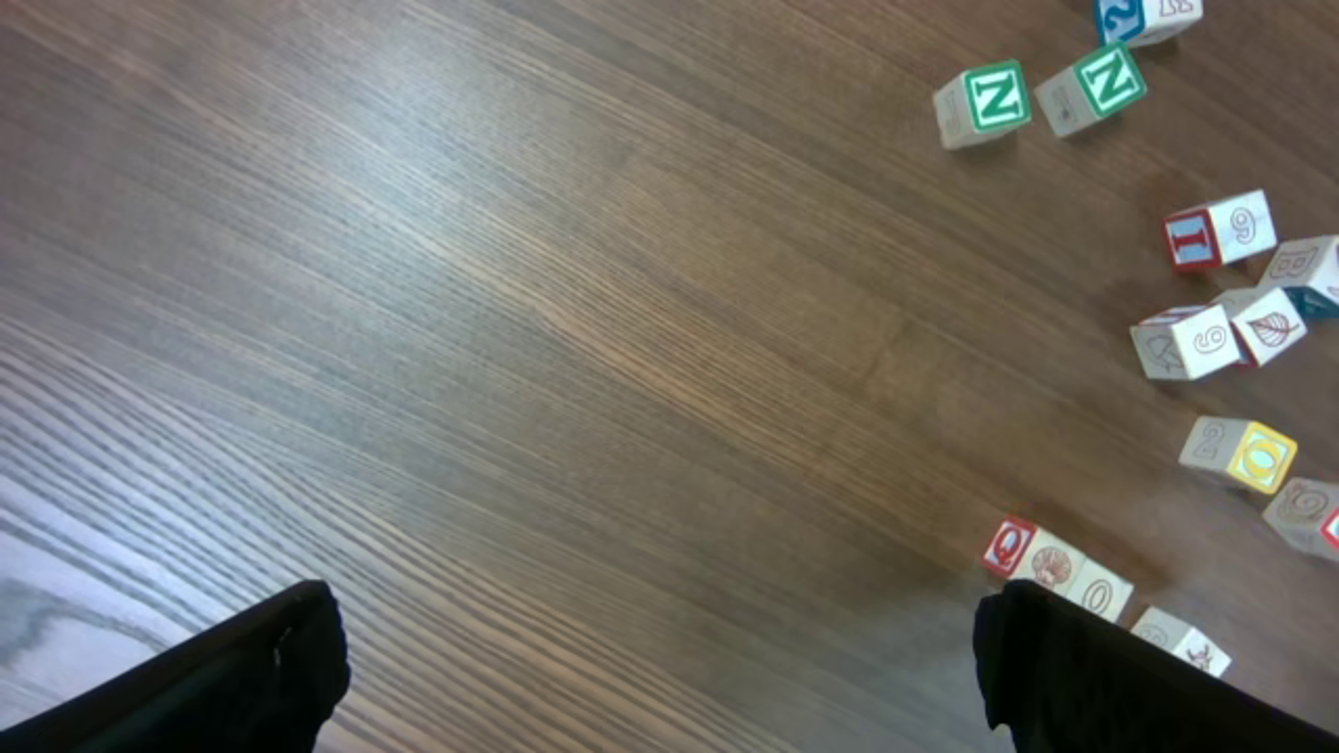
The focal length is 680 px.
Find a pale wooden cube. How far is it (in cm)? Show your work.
Position in the image: (1187, 348)
Opposite edges: (1172, 308), (1199, 376)
Span in the image = √((1199 − 1172)² + (376 − 308)²) = 73 px
Actual span ≈ 3.6 cm
Distance from the camera = focal length × actual span ÷ span in the image = 680 × 3.6 ÷ 73 = 33.5 cm
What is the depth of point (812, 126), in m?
0.345
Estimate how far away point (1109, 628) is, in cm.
7.6
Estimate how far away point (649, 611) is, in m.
0.345
